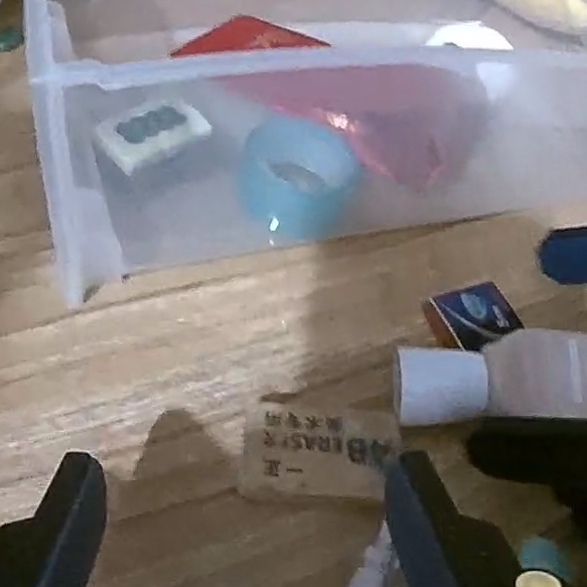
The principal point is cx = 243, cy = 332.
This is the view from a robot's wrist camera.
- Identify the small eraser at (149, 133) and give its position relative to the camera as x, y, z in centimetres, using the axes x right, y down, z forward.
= (-2.2, -4.1, 13.8)
